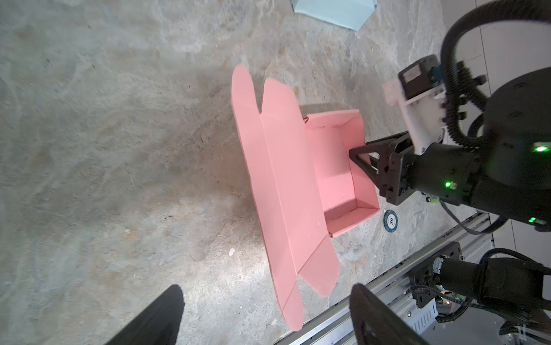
end effector centering move for the light-blue box at pixel (347, 13):
right 147 millimeters, then up 184 millimeters
the pink box at pixel (326, 186) L/R of the fingertips:
right
tool tip to the light-blue box at pixel (347, 13) along axis:
359 millimeters
the pink box at pixel (326, 186) along-axis distance ahead of gripper:
218 millimeters
